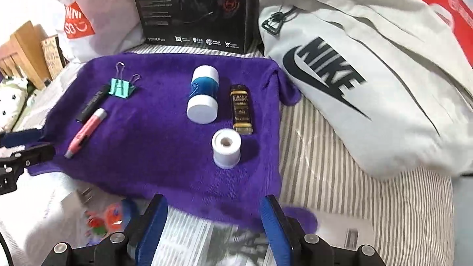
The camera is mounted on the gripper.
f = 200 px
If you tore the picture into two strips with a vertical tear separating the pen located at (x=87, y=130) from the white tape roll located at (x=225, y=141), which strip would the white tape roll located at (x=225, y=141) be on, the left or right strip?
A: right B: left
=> A
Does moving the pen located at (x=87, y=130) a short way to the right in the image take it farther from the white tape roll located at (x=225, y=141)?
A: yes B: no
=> B
